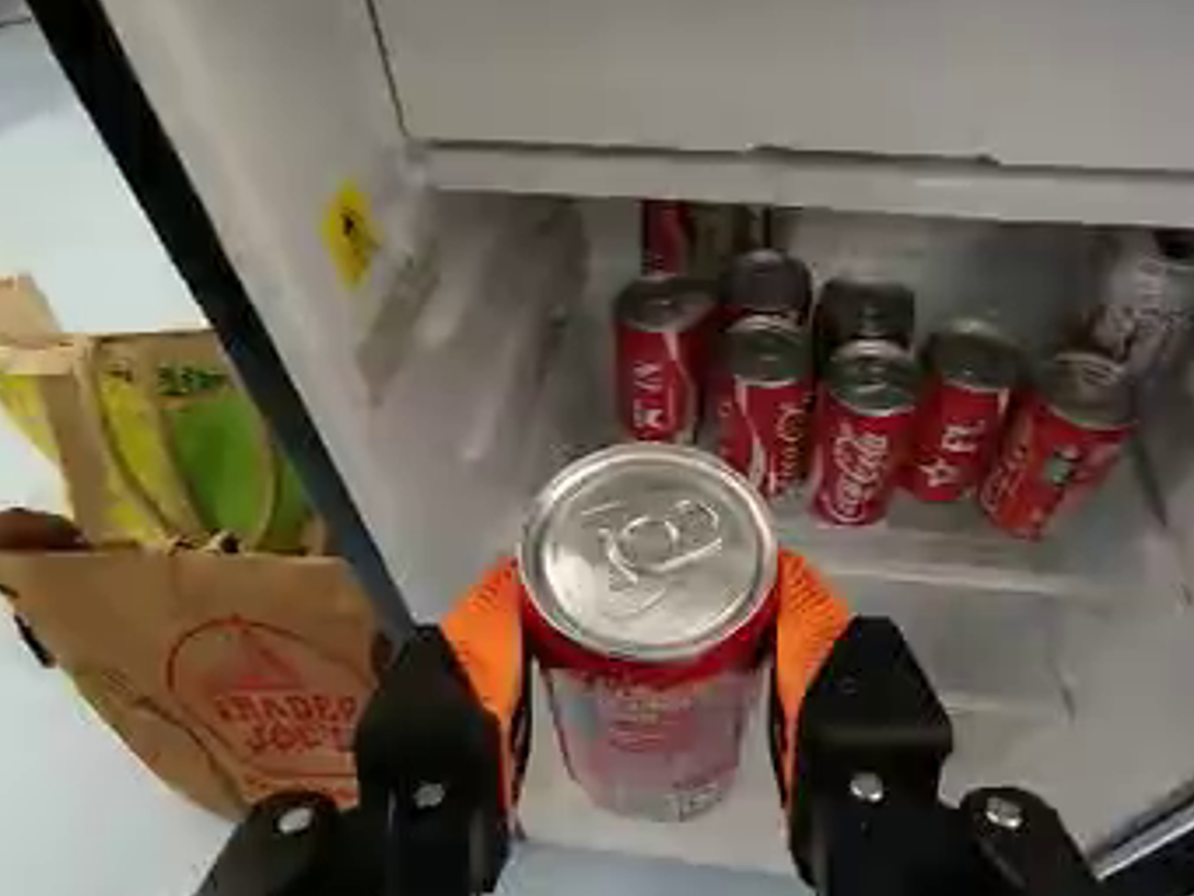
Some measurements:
Q1. Treating the image as a 2D array with row 0 at the bottom, is the red-and-silver can at (653, 554) in a lower-numbered row than the red can at (870, 390)?
A1. yes

Q2. Suppose the gripper picks items starting from the bottom of the frame and working up. Which of the red-and-silver can at (653, 554) or the red can at (870, 390) does it pick first?
A2. the red-and-silver can

Q3. After releasing the red-and-silver can at (653, 554), which way in the camera image should the wrist move to get to the red can at (870, 390), left or right?
A3. right

Q4. When swapping the red can at (870, 390) and the red-and-silver can at (653, 554), which object travels toward the right of the frame: the red can at (870, 390) or the red-and-silver can at (653, 554)?
A4. the red-and-silver can

Q5. When adding a border on one side to centre the brown paper bag at (225, 663), which side gets the border, left or right?
A5. left

